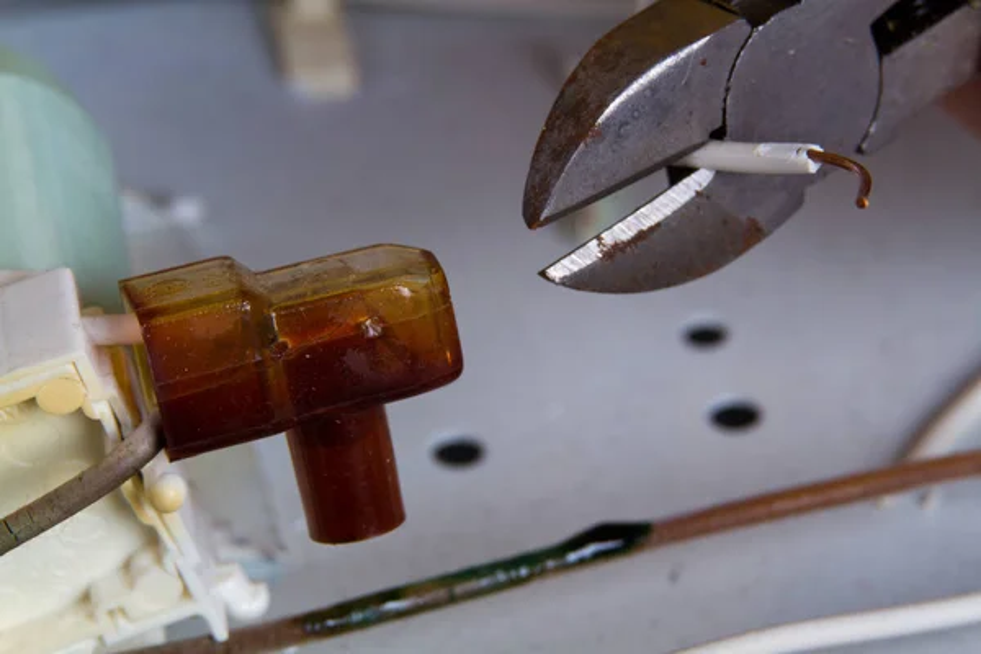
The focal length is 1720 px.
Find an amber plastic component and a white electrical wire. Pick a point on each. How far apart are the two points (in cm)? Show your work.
Amber plastic component: at (300, 367), depth ≈ 13.6 cm
White electrical wire: at (774, 161), depth ≈ 14.5 cm
Offset in the image plane ≈ 4.3 cm
Depth offset = 14.5 - 13.6 = 0.9 cm
Straight-line distance = √(offset in the image plane² + depth offset²) = √(4.3² + 0.9²) = 4.4 cm
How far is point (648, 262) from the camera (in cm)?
15.0
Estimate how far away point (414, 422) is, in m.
0.19
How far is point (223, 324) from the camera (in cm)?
13.5
